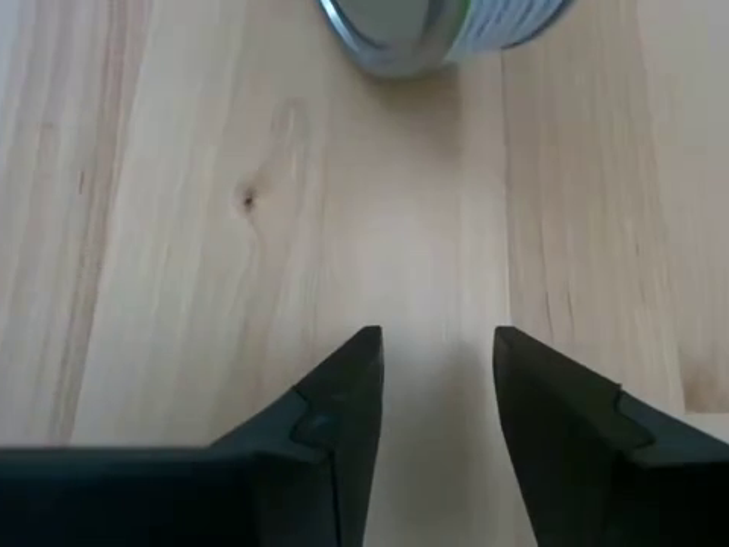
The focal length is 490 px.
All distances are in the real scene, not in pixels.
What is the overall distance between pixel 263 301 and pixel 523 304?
0.209 ft

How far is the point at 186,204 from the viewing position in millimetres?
118

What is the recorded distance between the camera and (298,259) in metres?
0.118

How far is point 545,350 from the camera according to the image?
0.090 meters

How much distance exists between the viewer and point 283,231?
0.119 meters

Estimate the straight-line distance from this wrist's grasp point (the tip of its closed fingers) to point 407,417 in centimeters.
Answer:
1.6

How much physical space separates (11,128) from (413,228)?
0.096 m

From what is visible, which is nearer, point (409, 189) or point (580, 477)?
point (580, 477)

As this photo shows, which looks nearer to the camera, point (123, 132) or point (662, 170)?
point (123, 132)

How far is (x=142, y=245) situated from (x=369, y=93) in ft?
0.224

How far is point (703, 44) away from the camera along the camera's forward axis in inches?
6.02

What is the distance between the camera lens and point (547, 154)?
134mm

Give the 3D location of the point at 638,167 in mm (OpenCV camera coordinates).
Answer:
(80, -31, 139)

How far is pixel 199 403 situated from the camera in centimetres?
10.7

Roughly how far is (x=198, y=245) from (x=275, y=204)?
2.0 centimetres

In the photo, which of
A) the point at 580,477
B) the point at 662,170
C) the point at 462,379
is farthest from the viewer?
the point at 662,170

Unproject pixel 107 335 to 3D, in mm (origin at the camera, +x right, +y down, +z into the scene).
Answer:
(-56, 13, 110)

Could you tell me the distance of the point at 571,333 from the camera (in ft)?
0.405

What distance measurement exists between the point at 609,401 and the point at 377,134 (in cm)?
8.7

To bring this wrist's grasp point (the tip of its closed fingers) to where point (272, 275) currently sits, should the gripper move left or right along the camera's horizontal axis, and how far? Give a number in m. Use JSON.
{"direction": "left", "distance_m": 0.038}

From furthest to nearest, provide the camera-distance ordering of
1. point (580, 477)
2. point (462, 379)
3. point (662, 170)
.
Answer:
point (662, 170) > point (462, 379) > point (580, 477)

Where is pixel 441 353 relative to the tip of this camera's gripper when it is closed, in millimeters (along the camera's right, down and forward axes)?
(1, 0, 8)

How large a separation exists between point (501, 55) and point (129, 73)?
99mm

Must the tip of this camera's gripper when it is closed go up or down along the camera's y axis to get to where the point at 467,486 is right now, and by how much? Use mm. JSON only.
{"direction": "down", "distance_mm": 29}

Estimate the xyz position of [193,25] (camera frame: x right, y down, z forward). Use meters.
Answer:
(-0.045, -0.065, 0.131)

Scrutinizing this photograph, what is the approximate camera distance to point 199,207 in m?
0.118
